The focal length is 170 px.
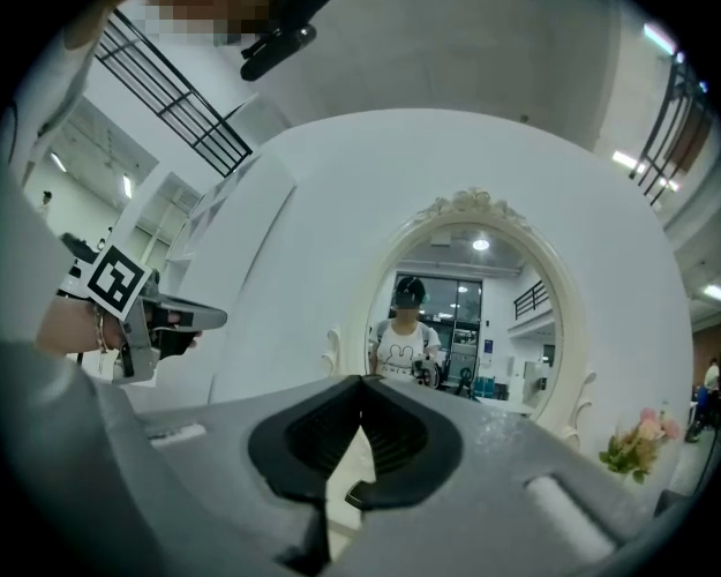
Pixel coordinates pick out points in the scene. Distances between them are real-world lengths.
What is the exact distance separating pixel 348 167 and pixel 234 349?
990mm

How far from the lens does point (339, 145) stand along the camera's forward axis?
965 mm

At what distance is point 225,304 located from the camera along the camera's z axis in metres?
0.63

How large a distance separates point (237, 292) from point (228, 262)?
13.8cm

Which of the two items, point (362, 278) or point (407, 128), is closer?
point (362, 278)

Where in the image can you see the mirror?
[474,316]

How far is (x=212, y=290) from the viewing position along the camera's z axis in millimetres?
574

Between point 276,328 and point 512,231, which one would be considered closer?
point 512,231

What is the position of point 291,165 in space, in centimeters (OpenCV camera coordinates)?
(-53.3, -94.8, 112.2)

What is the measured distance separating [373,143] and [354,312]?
38.47 inches

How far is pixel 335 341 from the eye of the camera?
1.321 ft

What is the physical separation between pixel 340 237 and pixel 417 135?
74.1 centimetres

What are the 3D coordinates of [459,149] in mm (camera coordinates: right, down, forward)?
(432, -606, 574)

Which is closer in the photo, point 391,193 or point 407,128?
point 391,193

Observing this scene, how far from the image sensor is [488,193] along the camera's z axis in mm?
377

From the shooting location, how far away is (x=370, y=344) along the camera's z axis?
1.330ft

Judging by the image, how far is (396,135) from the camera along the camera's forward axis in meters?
0.78

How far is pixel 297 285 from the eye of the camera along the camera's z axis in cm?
58.3
